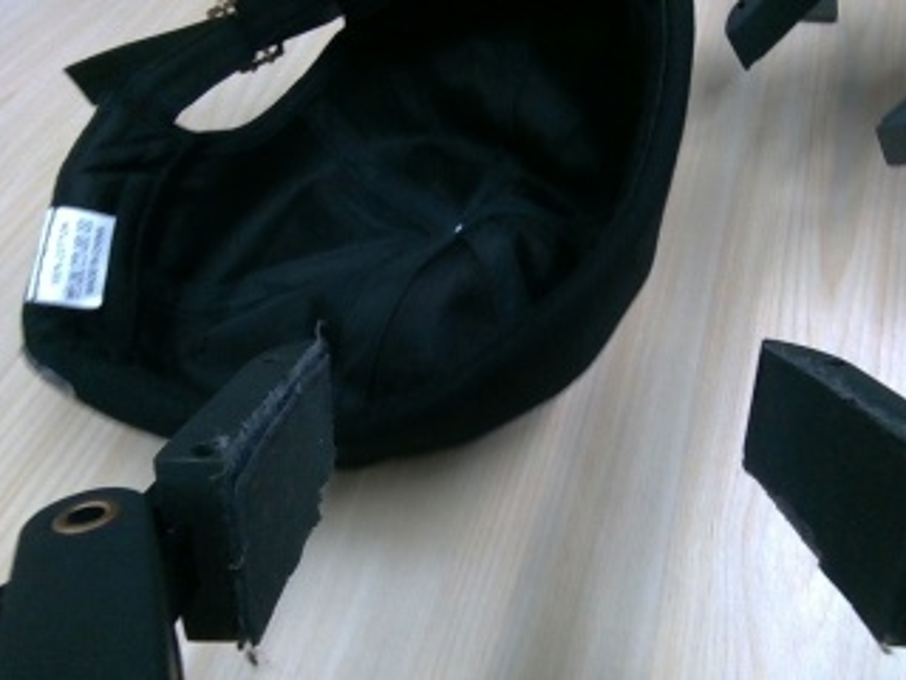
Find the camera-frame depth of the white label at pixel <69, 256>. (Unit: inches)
about 7.5 in
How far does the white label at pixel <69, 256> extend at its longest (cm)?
about 3.3 cm
